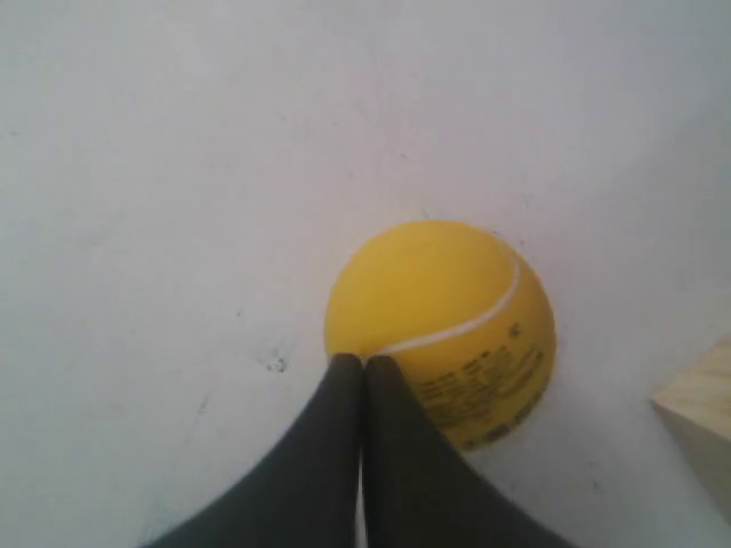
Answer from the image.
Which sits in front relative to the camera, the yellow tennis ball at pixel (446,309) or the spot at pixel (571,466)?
The yellow tennis ball at pixel (446,309).
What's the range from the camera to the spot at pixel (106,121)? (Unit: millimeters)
About 167 millimeters.
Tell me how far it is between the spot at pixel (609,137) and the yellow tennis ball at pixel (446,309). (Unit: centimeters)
About 8.6 centimeters.
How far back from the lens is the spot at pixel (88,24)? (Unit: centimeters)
About 16.7 centimeters.
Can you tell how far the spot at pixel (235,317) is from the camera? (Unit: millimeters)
About 169 millimeters.
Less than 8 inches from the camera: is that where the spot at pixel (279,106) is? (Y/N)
Y.
